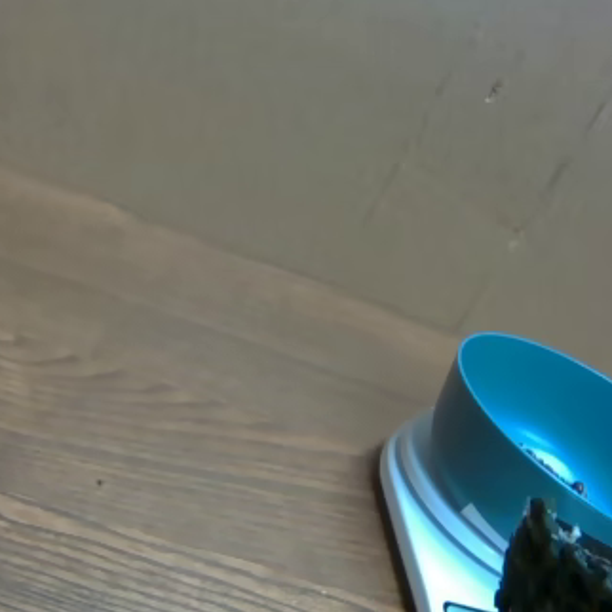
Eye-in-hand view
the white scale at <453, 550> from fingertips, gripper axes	4.9 inches to the right; 7.2 inches down; 6.9 inches forward.
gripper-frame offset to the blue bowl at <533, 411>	8.3 inches to the right; 6.5 inches down; 11.0 inches forward.
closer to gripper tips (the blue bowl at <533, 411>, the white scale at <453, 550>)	The white scale.
